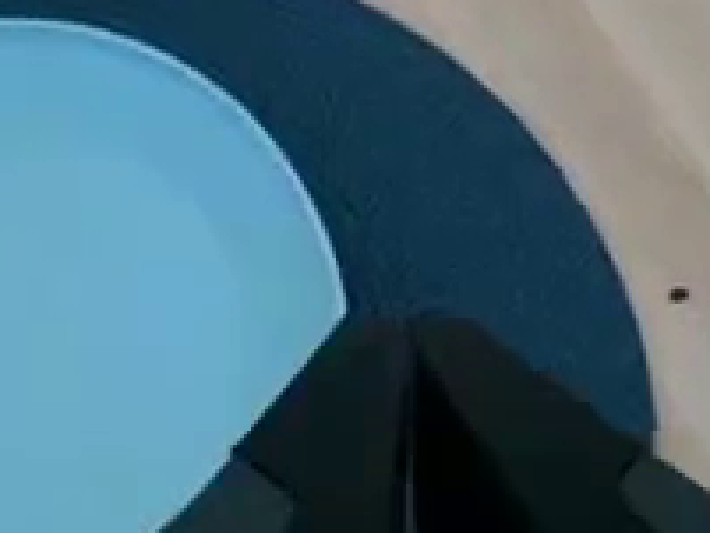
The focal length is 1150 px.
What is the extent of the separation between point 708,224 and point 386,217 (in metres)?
0.094

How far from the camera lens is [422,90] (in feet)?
1.212

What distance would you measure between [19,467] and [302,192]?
0.375 feet

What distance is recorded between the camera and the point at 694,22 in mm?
365

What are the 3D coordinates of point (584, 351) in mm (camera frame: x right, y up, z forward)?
(64, -23, 327)

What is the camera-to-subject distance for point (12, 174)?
37.7 cm

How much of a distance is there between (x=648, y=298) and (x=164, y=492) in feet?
0.481

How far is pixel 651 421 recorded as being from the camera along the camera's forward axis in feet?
1.036

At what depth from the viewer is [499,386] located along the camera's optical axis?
3.44 inches

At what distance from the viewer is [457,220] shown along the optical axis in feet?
1.144

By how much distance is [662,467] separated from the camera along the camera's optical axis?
7.3 cm

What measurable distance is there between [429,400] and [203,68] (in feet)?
1.027

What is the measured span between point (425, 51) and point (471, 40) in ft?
0.051

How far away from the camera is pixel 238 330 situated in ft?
1.111

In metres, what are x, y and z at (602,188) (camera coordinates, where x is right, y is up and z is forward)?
(0.074, 0.024, 0.347)

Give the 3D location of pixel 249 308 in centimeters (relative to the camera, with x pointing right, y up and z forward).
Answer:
(-3.2, -1.2, 34.0)

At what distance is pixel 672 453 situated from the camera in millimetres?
313
